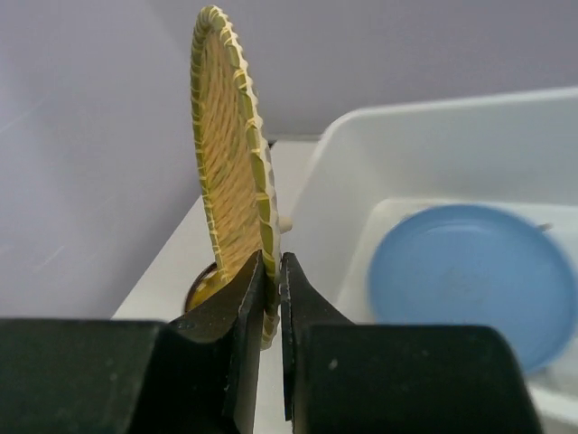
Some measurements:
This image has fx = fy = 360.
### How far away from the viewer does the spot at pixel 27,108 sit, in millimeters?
552

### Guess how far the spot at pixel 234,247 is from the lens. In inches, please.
9.4

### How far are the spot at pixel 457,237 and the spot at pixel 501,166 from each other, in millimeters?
94

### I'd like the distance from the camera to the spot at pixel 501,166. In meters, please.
0.401

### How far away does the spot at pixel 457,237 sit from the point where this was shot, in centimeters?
40.9

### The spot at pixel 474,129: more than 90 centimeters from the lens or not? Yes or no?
no

